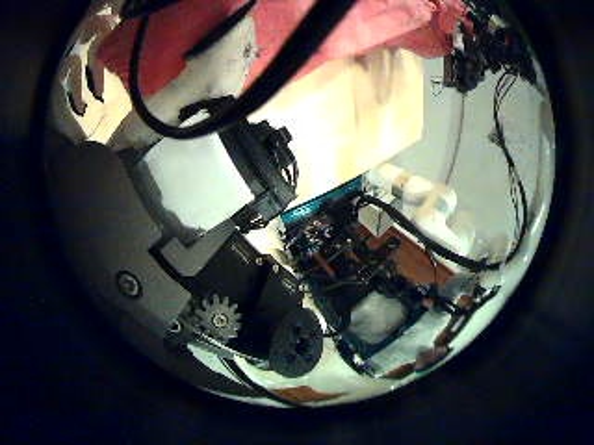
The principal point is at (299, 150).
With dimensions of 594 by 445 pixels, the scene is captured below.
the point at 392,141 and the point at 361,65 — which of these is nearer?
the point at 361,65

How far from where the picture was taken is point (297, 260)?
0.618 m

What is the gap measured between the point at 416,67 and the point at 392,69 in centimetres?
21.7

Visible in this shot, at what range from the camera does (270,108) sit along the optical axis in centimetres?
25.2

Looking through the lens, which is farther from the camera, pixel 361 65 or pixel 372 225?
pixel 372 225

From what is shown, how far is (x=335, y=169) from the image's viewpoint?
0.366m

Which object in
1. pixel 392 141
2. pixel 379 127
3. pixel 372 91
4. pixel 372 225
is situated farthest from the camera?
pixel 372 225

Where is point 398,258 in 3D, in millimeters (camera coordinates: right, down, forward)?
(1034, 1134, 1010)

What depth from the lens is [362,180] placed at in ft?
1.624

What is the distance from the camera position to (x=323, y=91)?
0.286 meters

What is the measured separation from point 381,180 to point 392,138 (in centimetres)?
15.7

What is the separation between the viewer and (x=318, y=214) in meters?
0.470

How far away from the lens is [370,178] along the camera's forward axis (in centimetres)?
48.0

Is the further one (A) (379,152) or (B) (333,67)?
(A) (379,152)

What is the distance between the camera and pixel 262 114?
0.250 m

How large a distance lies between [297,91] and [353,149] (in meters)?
0.219

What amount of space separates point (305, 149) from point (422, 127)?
2.134 ft

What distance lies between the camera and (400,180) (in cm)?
37.4

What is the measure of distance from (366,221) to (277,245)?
1276 millimetres

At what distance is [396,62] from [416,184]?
1.290 ft

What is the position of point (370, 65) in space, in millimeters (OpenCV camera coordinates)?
(191, -227, 315)

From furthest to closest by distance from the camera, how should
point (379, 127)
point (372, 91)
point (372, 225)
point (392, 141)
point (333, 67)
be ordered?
point (372, 225)
point (392, 141)
point (379, 127)
point (372, 91)
point (333, 67)

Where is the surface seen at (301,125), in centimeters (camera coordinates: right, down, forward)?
(0.5, -5.2, 28.9)
